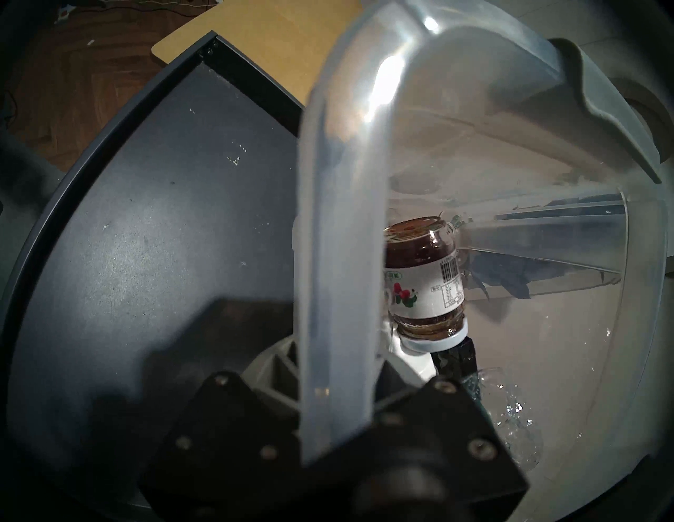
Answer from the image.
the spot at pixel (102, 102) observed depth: 84 centimetres
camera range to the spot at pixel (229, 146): 41 centimetres
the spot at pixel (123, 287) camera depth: 27 centimetres
